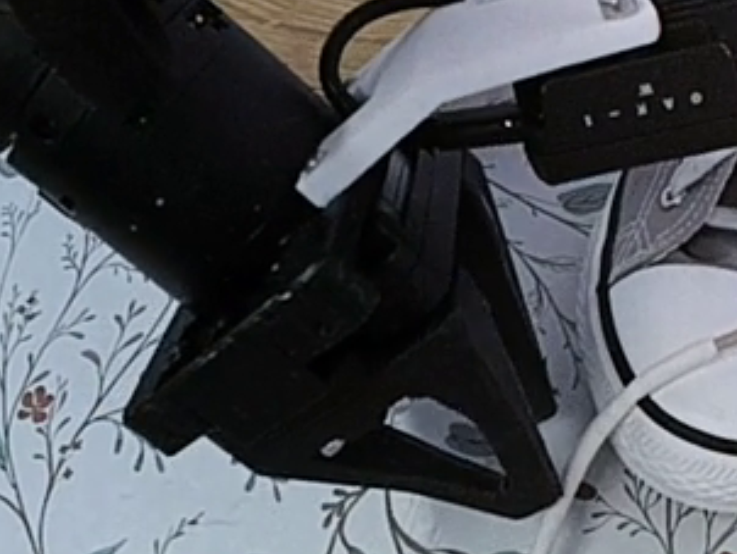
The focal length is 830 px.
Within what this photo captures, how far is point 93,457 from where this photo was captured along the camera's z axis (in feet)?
0.887

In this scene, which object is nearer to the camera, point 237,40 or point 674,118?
point 674,118

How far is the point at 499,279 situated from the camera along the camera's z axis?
0.211 m

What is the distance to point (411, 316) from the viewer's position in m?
0.163

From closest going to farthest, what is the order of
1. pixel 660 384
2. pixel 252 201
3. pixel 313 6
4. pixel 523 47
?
pixel 523 47 < pixel 252 201 < pixel 660 384 < pixel 313 6

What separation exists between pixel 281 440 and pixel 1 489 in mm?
150

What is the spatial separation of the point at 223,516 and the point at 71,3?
0.180m

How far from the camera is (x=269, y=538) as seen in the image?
24.0 cm

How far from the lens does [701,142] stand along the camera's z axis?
14.6cm

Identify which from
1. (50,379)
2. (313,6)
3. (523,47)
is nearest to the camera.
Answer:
(523,47)

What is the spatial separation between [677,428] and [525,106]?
0.094 meters

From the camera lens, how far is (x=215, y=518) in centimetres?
24.7

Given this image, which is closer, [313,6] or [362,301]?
[362,301]

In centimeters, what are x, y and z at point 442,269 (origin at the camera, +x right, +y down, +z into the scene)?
(1.5, -0.2, 16.6)

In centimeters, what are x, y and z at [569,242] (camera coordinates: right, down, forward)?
(7.0, -1.3, 28.5)

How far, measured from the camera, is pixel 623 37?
0.453 ft

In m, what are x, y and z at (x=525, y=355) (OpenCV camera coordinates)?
(0.042, 0.020, 0.220)

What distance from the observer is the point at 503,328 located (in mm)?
216

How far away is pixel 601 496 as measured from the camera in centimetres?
22.8

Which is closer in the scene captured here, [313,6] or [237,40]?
[237,40]

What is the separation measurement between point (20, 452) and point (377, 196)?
0.187m

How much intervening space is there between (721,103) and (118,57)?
10.4 centimetres

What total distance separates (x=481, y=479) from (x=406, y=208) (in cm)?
7.7
